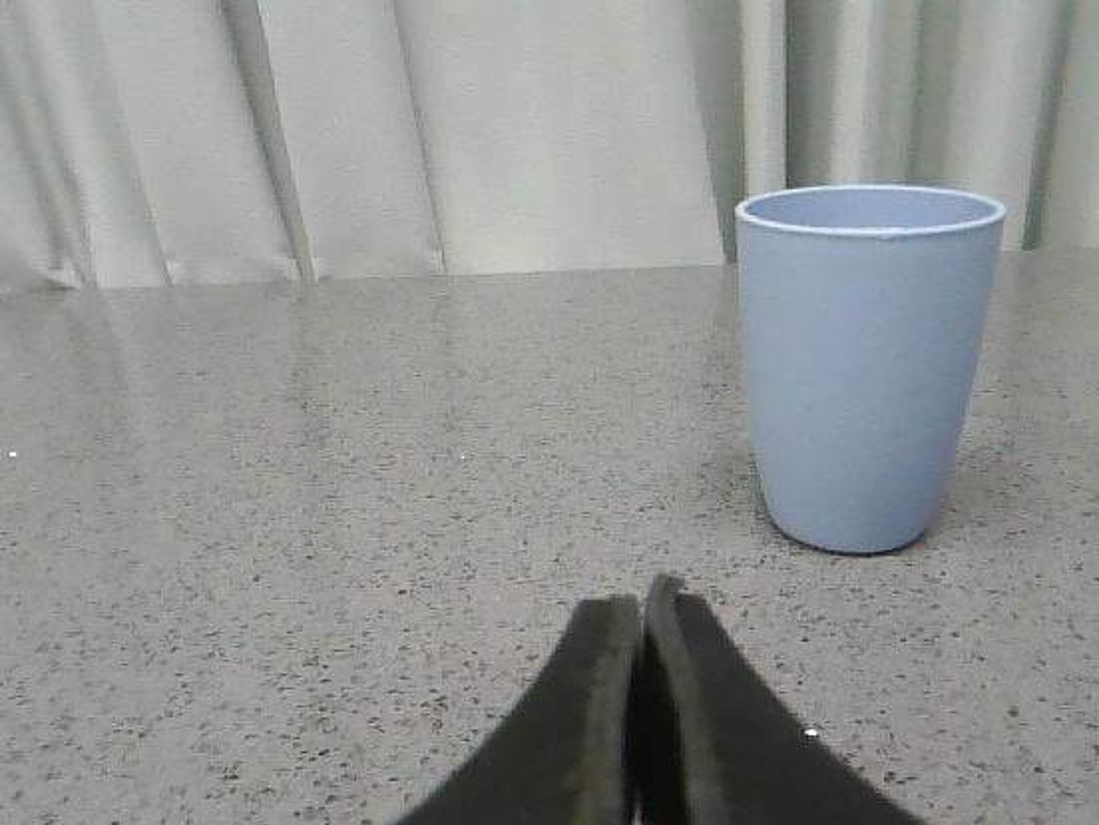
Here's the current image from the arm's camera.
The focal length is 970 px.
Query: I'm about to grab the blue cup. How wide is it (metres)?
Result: 0.068
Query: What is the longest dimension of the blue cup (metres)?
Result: 0.121
